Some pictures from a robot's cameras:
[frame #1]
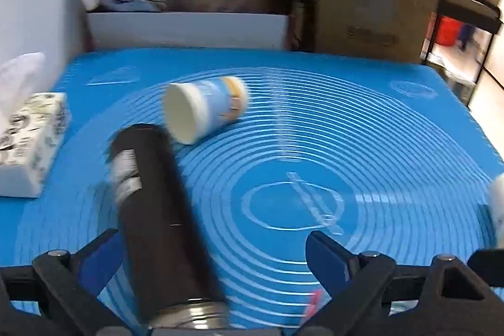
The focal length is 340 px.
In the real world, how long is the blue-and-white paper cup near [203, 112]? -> At its longest, the blue-and-white paper cup near [203, 112] measures roughly 100 mm.
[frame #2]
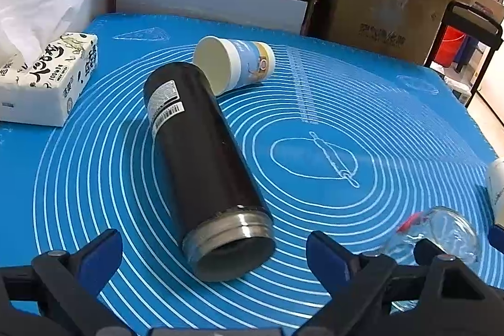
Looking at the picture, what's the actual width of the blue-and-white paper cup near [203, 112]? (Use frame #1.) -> The blue-and-white paper cup near [203, 112] is roughly 60 mm across.
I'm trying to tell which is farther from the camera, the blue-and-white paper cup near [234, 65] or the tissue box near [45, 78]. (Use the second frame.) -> When the blue-and-white paper cup near [234, 65] and the tissue box near [45, 78] are compared by camera distance, the farther is the blue-and-white paper cup.
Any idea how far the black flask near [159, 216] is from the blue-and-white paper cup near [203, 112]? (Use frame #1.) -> The distance from the black flask near [159, 216] to the blue-and-white paper cup near [203, 112] is 151 mm.
